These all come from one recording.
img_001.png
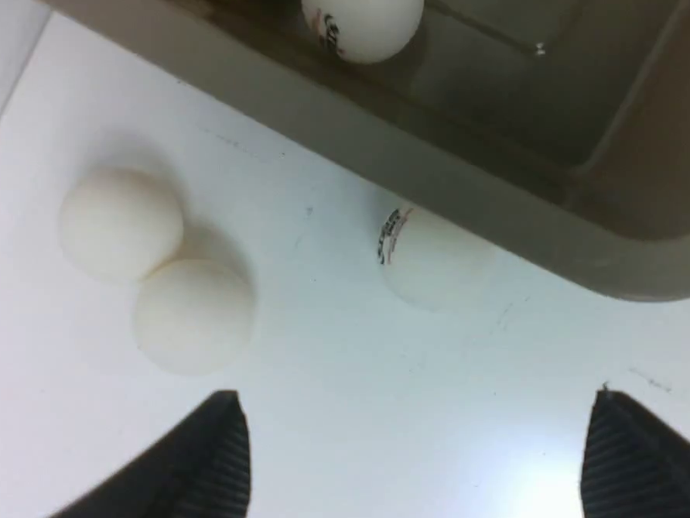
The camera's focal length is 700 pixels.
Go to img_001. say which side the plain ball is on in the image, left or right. left
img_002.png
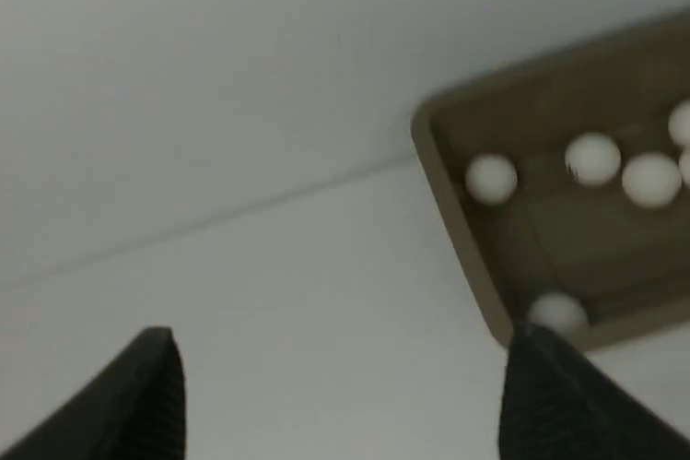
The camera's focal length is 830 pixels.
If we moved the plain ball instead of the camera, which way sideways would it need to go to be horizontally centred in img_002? left
